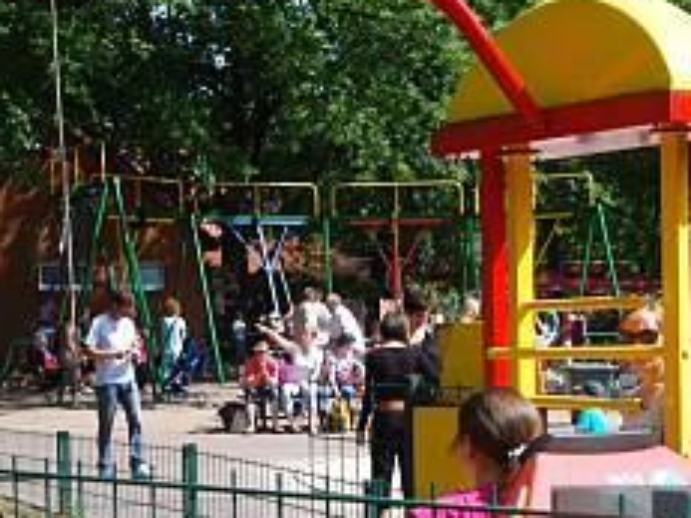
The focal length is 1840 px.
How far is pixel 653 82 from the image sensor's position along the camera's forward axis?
304 inches

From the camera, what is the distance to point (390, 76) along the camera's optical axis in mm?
27146

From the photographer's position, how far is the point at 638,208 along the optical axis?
146ft

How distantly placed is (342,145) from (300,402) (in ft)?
23.5

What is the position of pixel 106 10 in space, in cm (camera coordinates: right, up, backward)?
(-335, 346, -2611)

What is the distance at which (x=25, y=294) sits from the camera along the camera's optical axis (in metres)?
41.1

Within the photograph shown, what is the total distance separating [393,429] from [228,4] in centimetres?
1528

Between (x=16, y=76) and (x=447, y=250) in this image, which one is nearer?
(x=16, y=76)

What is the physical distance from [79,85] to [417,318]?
13284mm

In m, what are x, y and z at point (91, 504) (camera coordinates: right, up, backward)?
(-1.11, -1.08, -8.05)

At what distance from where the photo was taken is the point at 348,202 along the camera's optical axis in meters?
32.1

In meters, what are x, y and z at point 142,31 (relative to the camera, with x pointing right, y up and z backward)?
(-3.05, 3.40, -27.95)

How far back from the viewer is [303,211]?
33.2 meters

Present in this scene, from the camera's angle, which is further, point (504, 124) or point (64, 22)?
point (64, 22)

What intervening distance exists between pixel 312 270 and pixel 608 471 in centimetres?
3308

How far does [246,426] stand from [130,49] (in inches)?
253

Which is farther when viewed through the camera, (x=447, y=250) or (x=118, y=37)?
(x=447, y=250)

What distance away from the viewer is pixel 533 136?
332 inches

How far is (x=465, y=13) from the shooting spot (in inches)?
335

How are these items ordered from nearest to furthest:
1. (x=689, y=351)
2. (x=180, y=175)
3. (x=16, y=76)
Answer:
(x=689, y=351) < (x=16, y=76) < (x=180, y=175)

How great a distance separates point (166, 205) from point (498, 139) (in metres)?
22.6

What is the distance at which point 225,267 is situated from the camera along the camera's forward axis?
3609 cm

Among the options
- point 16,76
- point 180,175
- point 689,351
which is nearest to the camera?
point 689,351
